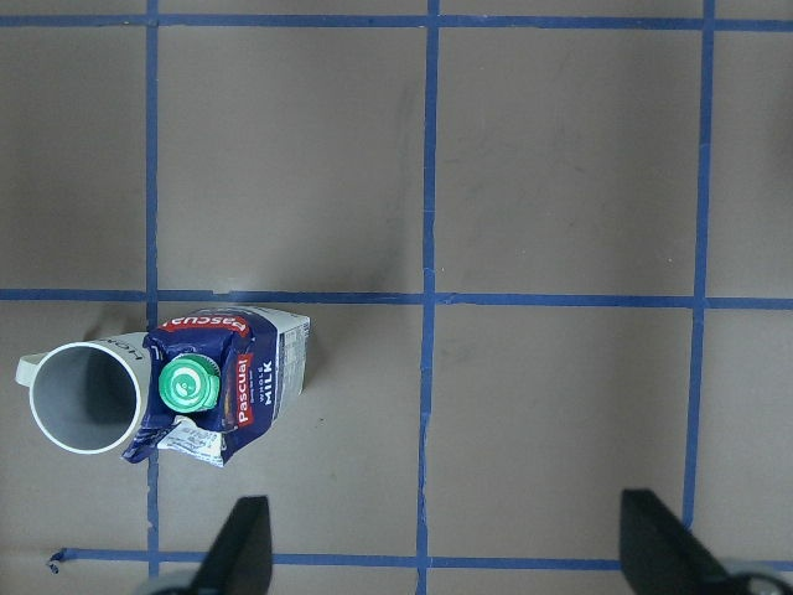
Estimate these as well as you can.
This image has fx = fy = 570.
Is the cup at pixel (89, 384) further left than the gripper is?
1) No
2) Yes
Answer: 2)
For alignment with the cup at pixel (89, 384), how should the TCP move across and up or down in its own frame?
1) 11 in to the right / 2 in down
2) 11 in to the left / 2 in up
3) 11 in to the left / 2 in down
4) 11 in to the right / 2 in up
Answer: 3)
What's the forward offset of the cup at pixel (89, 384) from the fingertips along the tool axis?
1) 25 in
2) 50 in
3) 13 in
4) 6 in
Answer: 3)
